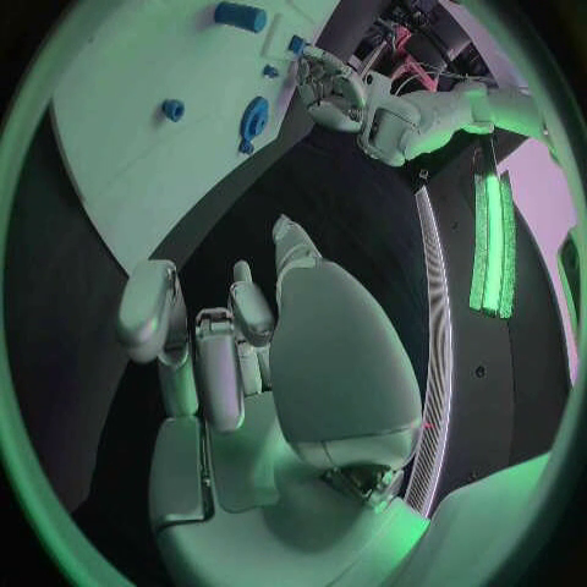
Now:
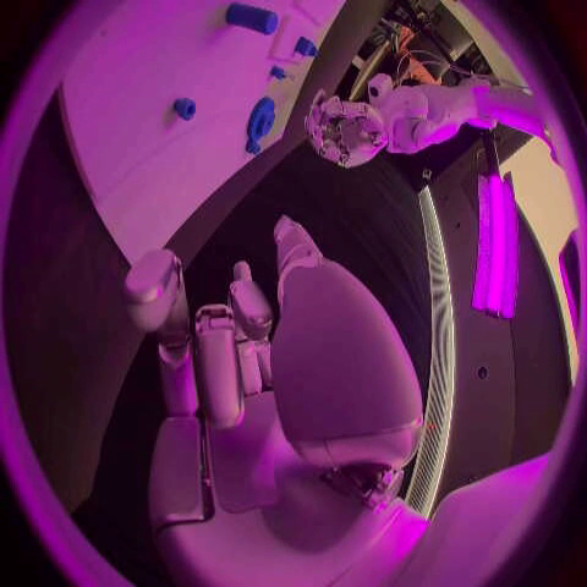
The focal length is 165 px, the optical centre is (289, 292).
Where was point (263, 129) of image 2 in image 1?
[256, 128]
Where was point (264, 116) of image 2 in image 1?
[258, 116]
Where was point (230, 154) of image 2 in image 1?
[223, 154]
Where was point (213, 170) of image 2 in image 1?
[205, 171]
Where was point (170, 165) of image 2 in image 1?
[161, 166]
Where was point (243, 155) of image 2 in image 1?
[237, 156]
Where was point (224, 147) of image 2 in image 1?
[216, 147]
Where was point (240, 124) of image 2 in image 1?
[232, 124]
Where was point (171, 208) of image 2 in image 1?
[163, 209]
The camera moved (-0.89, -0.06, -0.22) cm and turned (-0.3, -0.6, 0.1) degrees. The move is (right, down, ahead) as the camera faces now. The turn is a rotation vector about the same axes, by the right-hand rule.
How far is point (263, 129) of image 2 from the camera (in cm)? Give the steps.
Same point in image 1: (256, 128)
Lens distortion: too large to triangulate
Depth ≈ 20.7 cm
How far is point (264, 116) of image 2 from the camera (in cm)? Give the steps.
Same point in image 1: (258, 116)
Lens distortion: too large to triangulate
Depth ≈ 19.4 cm
